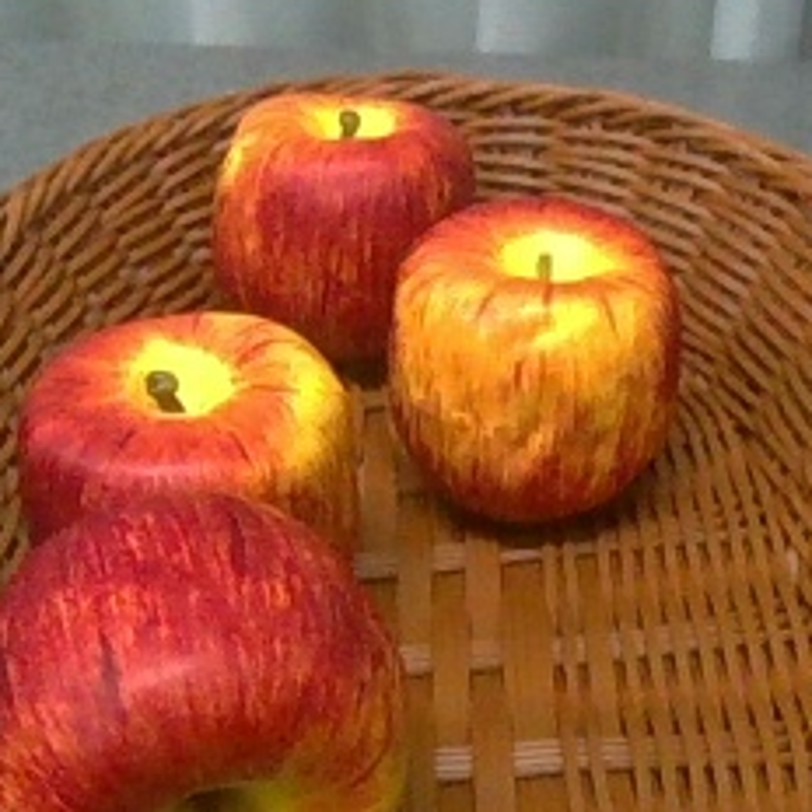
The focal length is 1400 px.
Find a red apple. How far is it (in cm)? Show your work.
Pixel: (155, 404)
Edges: (22, 420), (355, 434)
Size in pixels = sqrt((355 - 22)**2 + (434 - 420)**2) = 333 px
Actual size ~ 6.4 cm
Distance from the camera = focal length * actual size / size in pixels = 1400 * 6.4 / 333 = 26.9 cm
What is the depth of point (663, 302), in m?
0.31
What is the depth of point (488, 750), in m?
0.27
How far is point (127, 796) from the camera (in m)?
0.20
